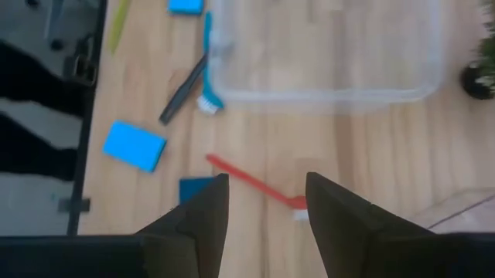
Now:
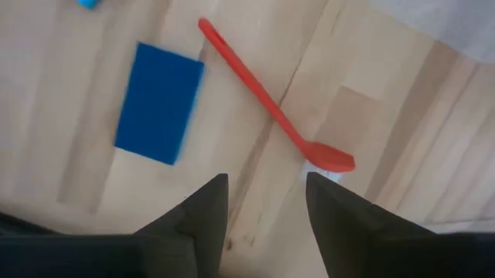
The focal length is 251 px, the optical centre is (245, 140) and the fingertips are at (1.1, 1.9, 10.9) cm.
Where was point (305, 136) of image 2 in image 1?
[289, 195]
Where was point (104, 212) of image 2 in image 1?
out of view
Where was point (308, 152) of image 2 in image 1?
[293, 204]
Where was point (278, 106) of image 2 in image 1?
[265, 184]
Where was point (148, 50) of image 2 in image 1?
[185, 181]
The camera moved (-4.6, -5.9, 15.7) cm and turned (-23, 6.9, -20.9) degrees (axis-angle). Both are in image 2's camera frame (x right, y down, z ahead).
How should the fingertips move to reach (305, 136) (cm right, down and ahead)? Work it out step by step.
In image 1: (289, 195)
Lens distortion: small
Corrected for the turn = (289, 195) rotated by (23, -6.9, 20.9) degrees = (254, 101)
Disparity in x = 254 - 305 = -51 px
Pixels from centre = 254 - 245 = 9 px
Depth = (focal length × move right - pixels from centre × move ahead) / disparity = (251 × (-4.6) - 9 × 15.7) / (-51) = (-1154.6 - 141.3) / (-51) = -1295.9 / (-51) = 25.4 cm
Right of the camera = (x - centre x) × depth / focal length = (305 - 245) × 25.4 / 251 = 6.1 cm
Down from the camera = (y - centre y) × depth / focal length = (136 - 140) × 25.4 / 251 = -0.4 cm
Offset = (right, down, depth) - fingertips = (6.1, -0.4, 25.4) - (1.1, 1.9, 10.9) = (5.0, -2.3, 14.5) cm
Between the fingers? no
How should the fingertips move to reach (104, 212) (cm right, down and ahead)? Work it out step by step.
In image 1: out of view, so can't triangulate
Depth ≈ 27.1 cm
Right of the camera ≈ -15.4 cm
Down from the camera ≈ 7.9 cm
Offset = (right, down, depth) - fingertips = (-15.4, 7.9, 27.1) - (1.1, 1.9, 10.9) = (-16.5, 6.0, 16.2) cm
Between the fingers? no
